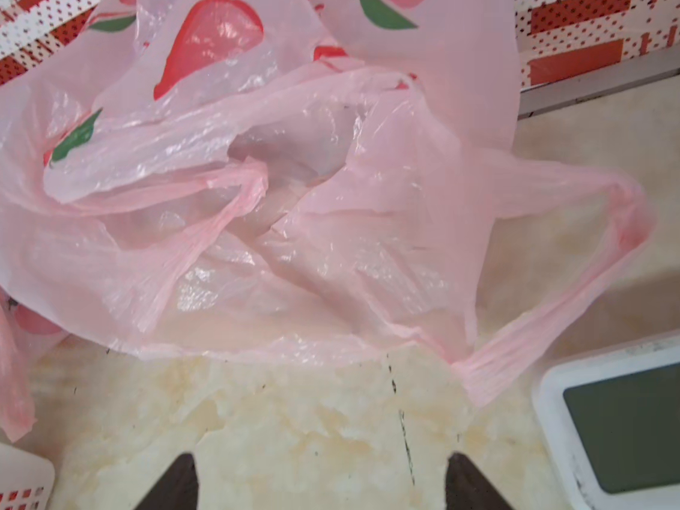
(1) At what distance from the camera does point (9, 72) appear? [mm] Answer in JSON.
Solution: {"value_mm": 332}
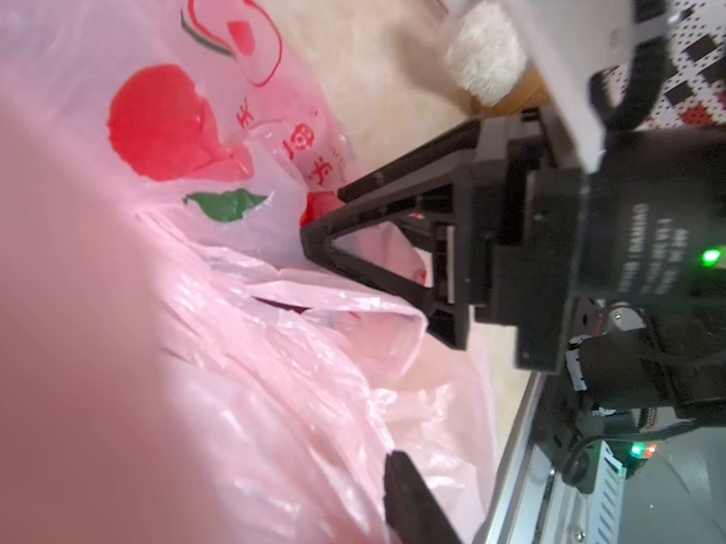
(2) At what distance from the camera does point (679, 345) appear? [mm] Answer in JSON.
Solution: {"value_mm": 287}
